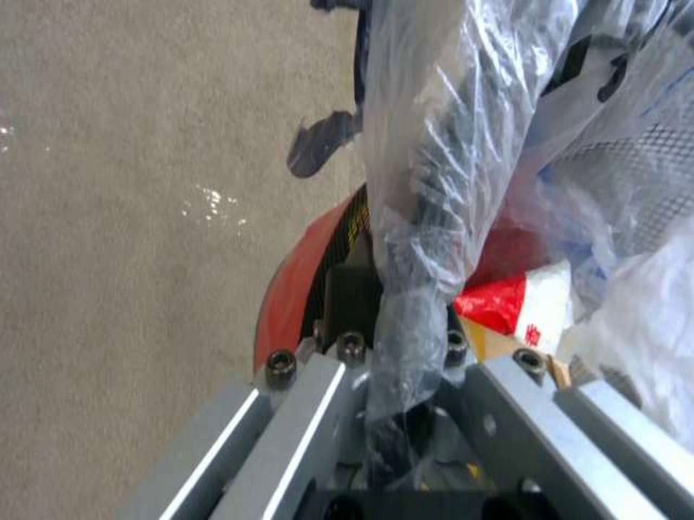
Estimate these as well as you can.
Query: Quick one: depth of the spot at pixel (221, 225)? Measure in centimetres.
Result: approximately 51.4 cm
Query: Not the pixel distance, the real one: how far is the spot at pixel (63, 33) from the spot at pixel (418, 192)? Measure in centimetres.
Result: approximately 50.8 cm
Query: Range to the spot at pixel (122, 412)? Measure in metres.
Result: approximately 0.392 m
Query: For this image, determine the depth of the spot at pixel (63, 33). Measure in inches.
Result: approximately 15.9 in
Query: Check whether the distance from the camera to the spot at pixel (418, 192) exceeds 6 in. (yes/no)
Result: no
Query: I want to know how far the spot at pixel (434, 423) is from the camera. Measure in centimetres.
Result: approximately 9.2 cm
